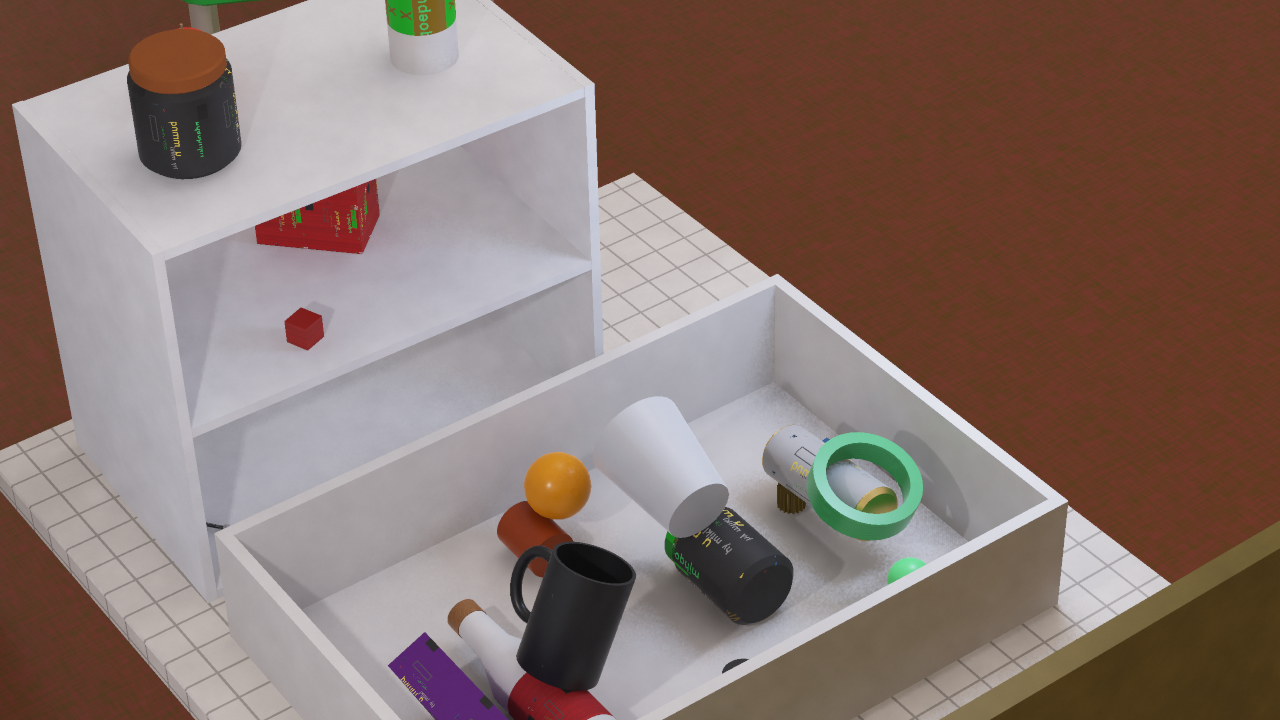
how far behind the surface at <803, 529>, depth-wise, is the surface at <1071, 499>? roughly 1.04m
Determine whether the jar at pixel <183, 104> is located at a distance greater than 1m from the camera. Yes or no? yes
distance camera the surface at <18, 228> roughly 4.05m
